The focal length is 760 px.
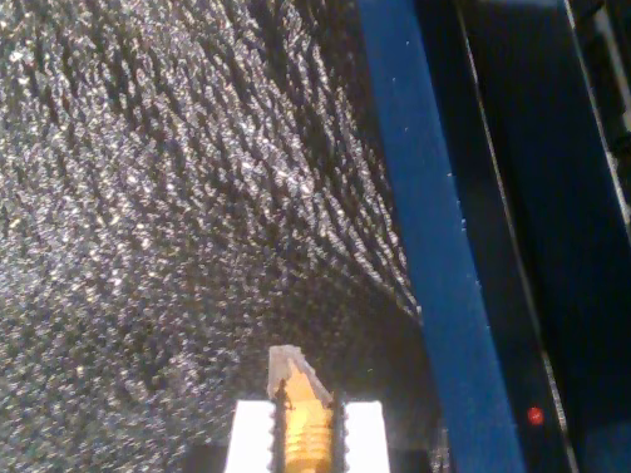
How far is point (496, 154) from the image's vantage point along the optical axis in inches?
19.69

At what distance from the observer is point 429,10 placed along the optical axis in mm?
535

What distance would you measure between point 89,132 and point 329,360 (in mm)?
171

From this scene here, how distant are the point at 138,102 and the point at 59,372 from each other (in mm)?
141

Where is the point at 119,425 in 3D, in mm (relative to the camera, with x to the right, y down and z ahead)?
(-92, 89, 358)

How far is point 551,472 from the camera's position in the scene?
1.543 ft

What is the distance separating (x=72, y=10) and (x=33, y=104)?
0.054 metres

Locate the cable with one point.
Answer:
(304, 427)

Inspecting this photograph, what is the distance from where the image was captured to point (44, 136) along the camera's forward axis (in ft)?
1.228

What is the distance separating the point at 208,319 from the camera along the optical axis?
15.31 inches

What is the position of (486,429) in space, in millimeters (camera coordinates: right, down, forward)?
(108, 123, 485)

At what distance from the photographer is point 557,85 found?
1.554 feet

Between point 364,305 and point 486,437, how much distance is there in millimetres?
131

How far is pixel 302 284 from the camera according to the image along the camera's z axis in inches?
16.39

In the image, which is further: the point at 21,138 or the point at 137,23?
the point at 137,23

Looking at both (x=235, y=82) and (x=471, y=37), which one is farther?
(x=471, y=37)

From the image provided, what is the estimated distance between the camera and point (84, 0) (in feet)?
1.293

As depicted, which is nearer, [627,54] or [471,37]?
[627,54]
